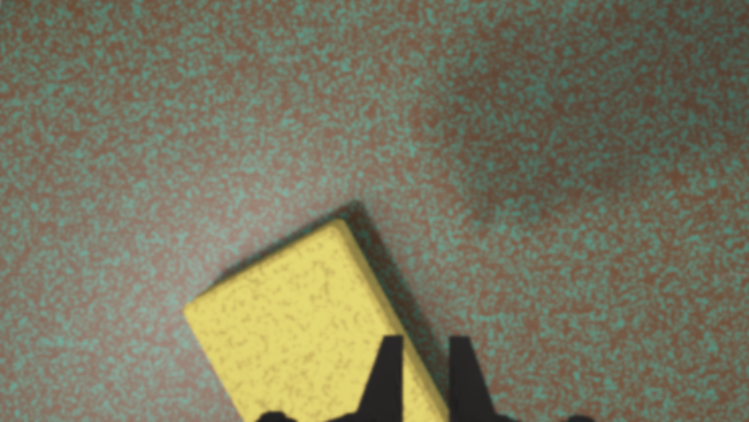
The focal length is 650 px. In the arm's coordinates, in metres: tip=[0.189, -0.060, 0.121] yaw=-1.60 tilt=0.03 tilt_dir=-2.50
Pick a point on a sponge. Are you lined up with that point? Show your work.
Sponge: at (317, 341)
Where the gripper would land: (421, 270)
Gap right in the image ~ -0.041 m
Gap up in the image ~ -0.021 m
Image right, in the arm's axes = (cos(yaw), sin(yaw)) = (cos(-1.60), sin(-1.60)) = (-0.029, -1.000)
Image up, in the arm's axes = (-sin(yaw), cos(yaw)) = (1.000, -0.029)
Move = gap right * image right + gap up * image up = -0.041 * (-0.029, -1.000) + (-0.021) * (1.000, -0.029) = (-0.020, 0.042) m
Goal = tip + move = (0.189, -0.060) + (-0.020, 0.042) = (0.169, -0.018) m
Distance to move = sqrt((-0.020)**2 + 0.042**2) = 0.047 m
Lined up (within 0.02 m)? 0.047 >= 0.02, so no
